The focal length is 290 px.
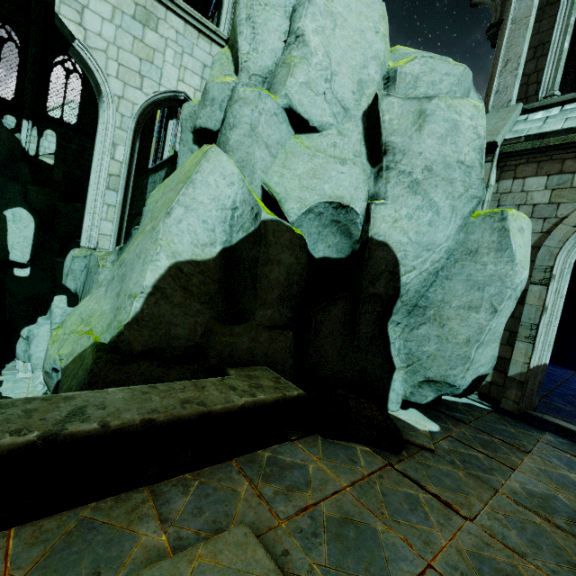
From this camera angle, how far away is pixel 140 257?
13.3 feet

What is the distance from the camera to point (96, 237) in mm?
7914

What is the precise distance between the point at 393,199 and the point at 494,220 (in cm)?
179

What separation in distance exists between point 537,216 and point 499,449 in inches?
204

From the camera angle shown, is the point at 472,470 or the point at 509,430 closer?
the point at 472,470

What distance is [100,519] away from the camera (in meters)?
2.30

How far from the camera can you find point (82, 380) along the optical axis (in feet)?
11.6

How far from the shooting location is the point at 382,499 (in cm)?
317

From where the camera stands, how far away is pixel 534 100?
7473 mm

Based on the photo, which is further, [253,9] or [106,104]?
[106,104]

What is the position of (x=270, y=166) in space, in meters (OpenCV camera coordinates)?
(-0.30, -2.06, 4.90)

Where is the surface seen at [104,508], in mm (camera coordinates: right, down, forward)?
(-1525, 1840, 2398)

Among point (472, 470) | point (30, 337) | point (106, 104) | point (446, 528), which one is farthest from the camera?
point (30, 337)

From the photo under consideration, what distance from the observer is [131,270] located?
4152 mm

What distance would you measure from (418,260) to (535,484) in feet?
11.5

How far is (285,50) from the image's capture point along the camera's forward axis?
16.5 feet

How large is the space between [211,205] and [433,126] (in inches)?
148

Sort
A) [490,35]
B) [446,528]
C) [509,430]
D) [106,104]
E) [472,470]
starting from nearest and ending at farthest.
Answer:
[446,528], [472,470], [509,430], [106,104], [490,35]

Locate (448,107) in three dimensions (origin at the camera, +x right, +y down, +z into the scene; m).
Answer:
(2.58, -2.90, 4.62)

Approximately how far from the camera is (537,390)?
639cm

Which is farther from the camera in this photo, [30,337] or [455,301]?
[30,337]

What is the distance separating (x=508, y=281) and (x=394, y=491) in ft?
12.0

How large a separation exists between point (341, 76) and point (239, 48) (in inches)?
71.6
